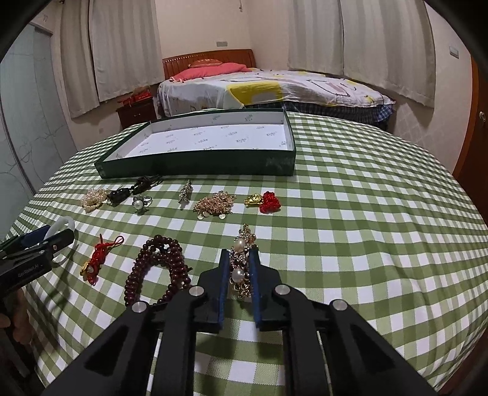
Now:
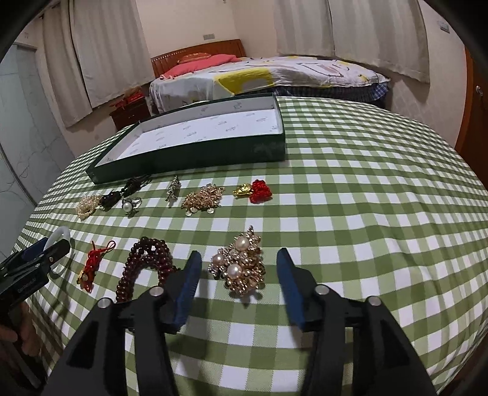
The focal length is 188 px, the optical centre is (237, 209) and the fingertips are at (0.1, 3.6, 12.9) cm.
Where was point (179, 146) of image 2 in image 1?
[193, 152]
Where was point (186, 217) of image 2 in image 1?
[198, 220]
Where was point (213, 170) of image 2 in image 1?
[225, 178]
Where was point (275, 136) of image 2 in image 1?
[286, 152]
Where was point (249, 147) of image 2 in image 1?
[261, 160]
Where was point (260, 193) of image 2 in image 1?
[269, 204]
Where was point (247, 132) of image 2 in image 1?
[258, 145]
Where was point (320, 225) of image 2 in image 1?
[323, 237]
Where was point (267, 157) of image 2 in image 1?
[277, 171]
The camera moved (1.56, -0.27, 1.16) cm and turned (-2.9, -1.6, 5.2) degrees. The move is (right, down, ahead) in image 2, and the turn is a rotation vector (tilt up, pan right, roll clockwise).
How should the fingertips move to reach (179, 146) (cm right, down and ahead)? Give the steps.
In image 1: (193, 152)
Lens distortion: too large to triangulate
Depth ≈ 20.3 cm
Right of the camera ≈ -6.8 cm
Down from the camera ≈ -7.3 cm
Offset = (right, down, depth) − fingertips = (-6.8, -7.3, 20.3) − (0.1, 3.6, 12.9) = (-6.9, -10.9, 7.4) cm
Would the fingertips close on that exact spot? no
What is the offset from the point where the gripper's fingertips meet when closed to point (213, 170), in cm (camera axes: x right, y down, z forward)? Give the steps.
In image 1: (225, 178)
Lens distortion: small
Corrected for the turn = (225, 178) rotated by (2.9, 1.6, -5.2) degrees = (227, 169)
Parallax in x = 227 − 213 = 14 px
Pixels from centre = 227 − 237 = -10 px
Depth = (focal length × move right − pixels from centre × move ahead) ÷ parallax = (188 × 1.56 − (-10) × 1.16) ÷ 14 = (293.28 − (-11.6)) ÷ 14 = 304.88 ÷ 14 = 21.8 cm
Right of the camera = (x − centre x) × depth ÷ focal length = (213 − 237) × 21.8 ÷ 188 = -2.8 cm
Down from the camera = (y − centre y) × depth ÷ focal length = (170 − 209) × 21.8 ÷ 188 = -4.5 cm
Offset = (right, down, depth) − fingertips = (-2.8, -4.5, 21.8) − (0.1, 3.6, 12.9) = (-2.9, -8.1, 8.9) cm
Would the fingertips close on that exact spot? no
